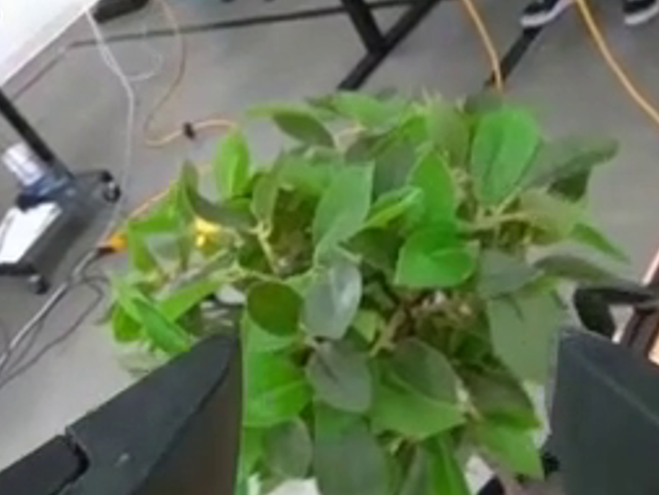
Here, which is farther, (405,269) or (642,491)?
(405,269)

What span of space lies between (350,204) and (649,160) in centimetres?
234.6

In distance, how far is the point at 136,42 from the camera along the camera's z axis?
5.851 metres

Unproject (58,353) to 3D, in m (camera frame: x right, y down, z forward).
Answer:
(-1.093, 0.424, 3.400)

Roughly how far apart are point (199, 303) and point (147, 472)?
0.909 ft

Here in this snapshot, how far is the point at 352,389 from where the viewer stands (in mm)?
288

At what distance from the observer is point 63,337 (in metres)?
3.462

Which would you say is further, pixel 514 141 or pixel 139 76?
pixel 139 76

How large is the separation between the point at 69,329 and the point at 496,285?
11.251 feet

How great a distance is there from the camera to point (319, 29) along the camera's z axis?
15.010 ft

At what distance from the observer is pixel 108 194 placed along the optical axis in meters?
4.181

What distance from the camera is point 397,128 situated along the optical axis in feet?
1.088

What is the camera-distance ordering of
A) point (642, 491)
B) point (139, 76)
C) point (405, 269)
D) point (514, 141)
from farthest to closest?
point (139, 76) > point (514, 141) > point (405, 269) > point (642, 491)

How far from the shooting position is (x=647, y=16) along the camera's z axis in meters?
3.026

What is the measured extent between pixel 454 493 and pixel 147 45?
5738 mm

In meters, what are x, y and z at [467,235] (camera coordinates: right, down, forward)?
(0.049, -0.004, 0.303)

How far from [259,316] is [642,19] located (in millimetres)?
3092

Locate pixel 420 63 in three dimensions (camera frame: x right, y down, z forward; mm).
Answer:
(396, -801, 3654)

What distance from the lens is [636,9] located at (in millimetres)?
3066

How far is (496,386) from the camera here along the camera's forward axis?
0.342m

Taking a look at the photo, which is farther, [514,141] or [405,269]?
[514,141]

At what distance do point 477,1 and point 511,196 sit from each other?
146.27 inches

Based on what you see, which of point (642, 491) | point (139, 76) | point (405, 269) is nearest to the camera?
point (642, 491)
